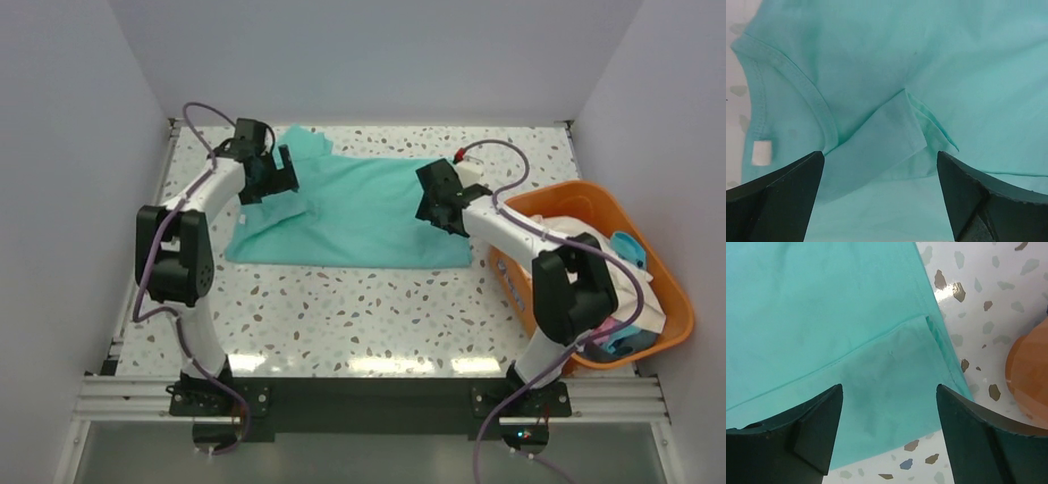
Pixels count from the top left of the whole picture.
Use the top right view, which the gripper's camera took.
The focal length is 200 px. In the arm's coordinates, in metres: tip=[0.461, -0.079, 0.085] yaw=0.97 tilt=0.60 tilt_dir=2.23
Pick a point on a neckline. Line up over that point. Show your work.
Neckline: pixel (811, 95)
Where the gripper would land: (868, 127)
Offset right in the picture ≈ -0.055 m
Offset up in the picture ≈ 0.036 m
Picture right, in the arm's axes = (cos(yaw), sin(yaw)) = (cos(0.97), sin(0.97)) = (0.565, 0.825)
Picture up, in the arm's axes = (-sin(yaw), cos(yaw)) = (-0.825, 0.565)
Move = offset right × picture right + offset up × picture up = -0.055 × (0.565, 0.825) + 0.036 × (-0.825, 0.565) = (-0.061, -0.025) m
New position = tip + move = (0.461, -0.079) + (-0.061, -0.025) = (0.400, -0.104) m
Distance to move = √((-0.061)² + (-0.025)²) = 0.066 m
Lined up to begin with (within 0.02 m)? 0.066 ≥ 0.02, so no
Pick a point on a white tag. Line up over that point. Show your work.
White tag: pixel (762, 152)
Where the gripper would land: (868, 127)
Offset right in the picture ≈ -0.107 m
Offset up in the picture ≈ -0.020 m
Picture right, in the arm's axes = (cos(yaw), sin(yaw)) = (cos(0.97), sin(0.97)) = (0.565, 0.825)
Picture up, in the arm's axes = (-sin(yaw), cos(yaw)) = (-0.825, 0.565)
Move = offset right × picture right + offset up × picture up = -0.107 × (0.565, 0.825) + (-0.020) × (-0.825, 0.565) = (-0.044, -0.100) m
New position = tip + move = (0.461, -0.079) + (-0.044, -0.100) = (0.417, -0.179) m
Distance to move = √((-0.044)² + (-0.100)²) = 0.109 m
Lined up to begin with (within 0.02 m)? 0.109 ≥ 0.02, so no
